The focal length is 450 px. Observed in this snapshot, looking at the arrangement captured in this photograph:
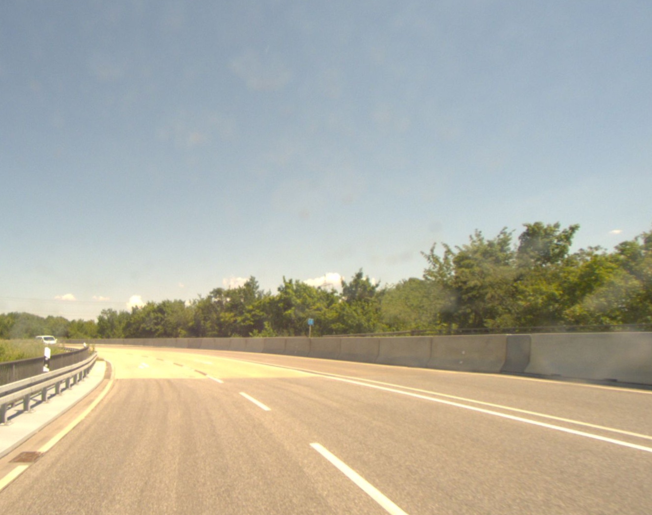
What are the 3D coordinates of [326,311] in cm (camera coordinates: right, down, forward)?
(-39, 535, 4498)

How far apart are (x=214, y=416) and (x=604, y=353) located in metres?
9.39

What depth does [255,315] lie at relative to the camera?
5271cm

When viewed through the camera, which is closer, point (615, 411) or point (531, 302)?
point (615, 411)

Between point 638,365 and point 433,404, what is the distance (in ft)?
15.2

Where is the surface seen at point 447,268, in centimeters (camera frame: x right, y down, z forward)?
(682, 91, 3059)

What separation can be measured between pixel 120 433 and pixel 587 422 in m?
7.85

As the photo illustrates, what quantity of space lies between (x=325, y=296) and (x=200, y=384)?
34690mm

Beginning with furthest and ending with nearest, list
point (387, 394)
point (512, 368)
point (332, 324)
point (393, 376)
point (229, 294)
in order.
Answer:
point (229, 294)
point (332, 324)
point (393, 376)
point (512, 368)
point (387, 394)

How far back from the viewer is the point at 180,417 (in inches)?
327

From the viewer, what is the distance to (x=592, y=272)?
20.7 meters

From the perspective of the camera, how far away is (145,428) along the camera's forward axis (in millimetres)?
7255

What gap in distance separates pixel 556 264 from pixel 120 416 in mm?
24458

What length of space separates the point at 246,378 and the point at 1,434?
1062cm

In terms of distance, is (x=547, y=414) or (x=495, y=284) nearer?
(x=547, y=414)

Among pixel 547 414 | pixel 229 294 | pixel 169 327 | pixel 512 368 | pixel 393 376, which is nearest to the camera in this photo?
pixel 547 414

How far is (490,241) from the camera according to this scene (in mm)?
28416

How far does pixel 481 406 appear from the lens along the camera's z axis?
389 inches

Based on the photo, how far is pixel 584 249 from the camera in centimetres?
2393

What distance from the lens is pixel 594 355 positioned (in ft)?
41.3

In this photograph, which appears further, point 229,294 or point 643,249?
point 229,294

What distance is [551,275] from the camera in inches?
927

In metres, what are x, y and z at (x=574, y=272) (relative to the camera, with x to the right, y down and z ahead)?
(9.68, 0.88, 21.99)
